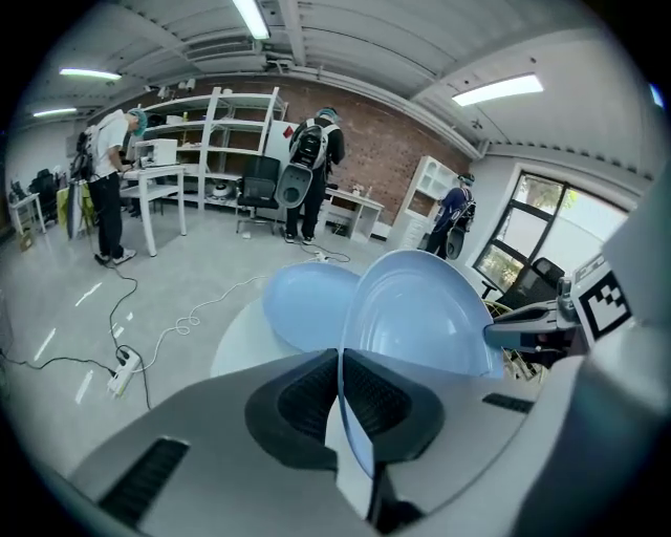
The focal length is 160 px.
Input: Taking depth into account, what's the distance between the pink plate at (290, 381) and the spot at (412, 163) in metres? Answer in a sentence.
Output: This image doesn't seem to have a pink plate in it.
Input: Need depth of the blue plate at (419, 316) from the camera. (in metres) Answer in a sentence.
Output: The range from the camera to the blue plate at (419, 316) is 0.15 metres.
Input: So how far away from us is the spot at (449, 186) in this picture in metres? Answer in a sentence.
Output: From the lens, the spot at (449, 186) is about 2.45 metres away.
